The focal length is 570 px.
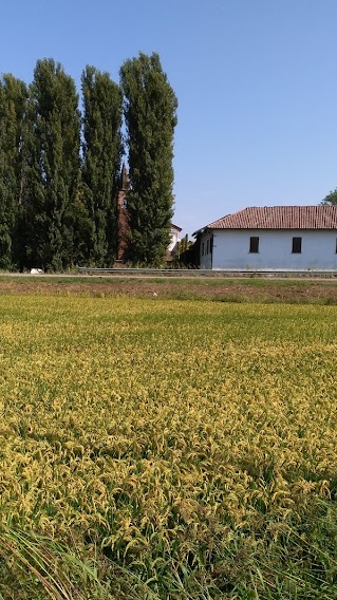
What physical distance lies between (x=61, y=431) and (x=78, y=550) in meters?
1.15

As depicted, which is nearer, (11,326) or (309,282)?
(11,326)

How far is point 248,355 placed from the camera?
258 inches

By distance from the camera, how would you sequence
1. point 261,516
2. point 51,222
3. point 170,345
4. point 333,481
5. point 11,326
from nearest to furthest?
point 261,516
point 333,481
point 170,345
point 11,326
point 51,222

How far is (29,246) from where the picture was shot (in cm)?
3914

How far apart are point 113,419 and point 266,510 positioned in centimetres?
121

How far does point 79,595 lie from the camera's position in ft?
5.97

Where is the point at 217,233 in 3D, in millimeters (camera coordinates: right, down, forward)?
(3759, -5060, 45303)

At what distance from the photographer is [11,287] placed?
23161 millimetres

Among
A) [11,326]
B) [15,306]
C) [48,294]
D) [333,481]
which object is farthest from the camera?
[48,294]

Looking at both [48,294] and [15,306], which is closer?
[15,306]

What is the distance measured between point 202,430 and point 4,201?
1500 inches

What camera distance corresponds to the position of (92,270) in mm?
34087

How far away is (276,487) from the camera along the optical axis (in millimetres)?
2513

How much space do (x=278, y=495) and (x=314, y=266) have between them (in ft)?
143

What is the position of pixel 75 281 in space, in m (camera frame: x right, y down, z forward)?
(-4.24, -0.82, 26.23)

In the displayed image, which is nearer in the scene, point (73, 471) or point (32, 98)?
point (73, 471)

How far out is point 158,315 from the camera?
519 inches

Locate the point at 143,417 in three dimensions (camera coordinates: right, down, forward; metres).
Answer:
(-0.16, 0.72, 3.47)

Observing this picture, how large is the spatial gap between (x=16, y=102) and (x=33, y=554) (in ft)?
139

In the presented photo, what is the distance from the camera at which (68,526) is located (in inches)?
81.4

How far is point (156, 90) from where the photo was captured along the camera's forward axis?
41.0 meters

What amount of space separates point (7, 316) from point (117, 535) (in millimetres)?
10183
